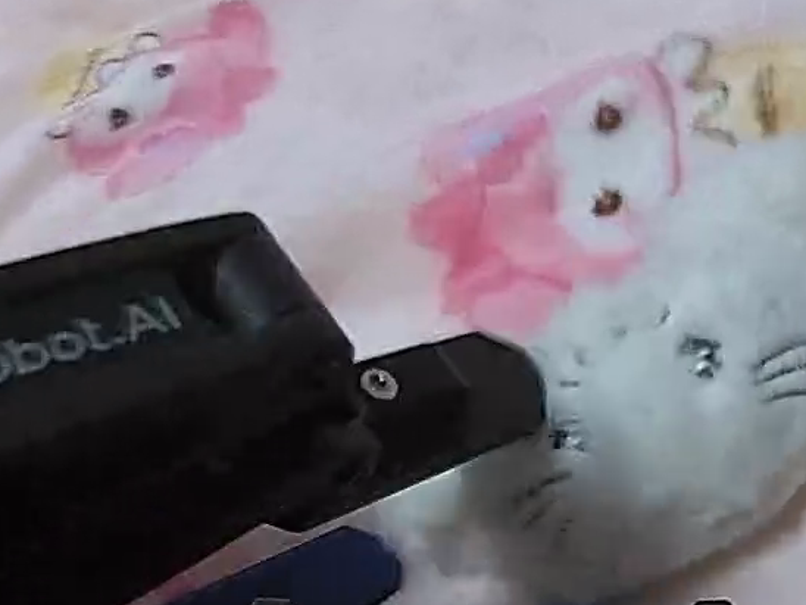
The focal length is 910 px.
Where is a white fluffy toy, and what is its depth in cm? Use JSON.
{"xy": [702, 383], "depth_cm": 13.6}
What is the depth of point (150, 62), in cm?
27.4
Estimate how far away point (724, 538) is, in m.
0.140
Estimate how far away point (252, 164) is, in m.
0.239
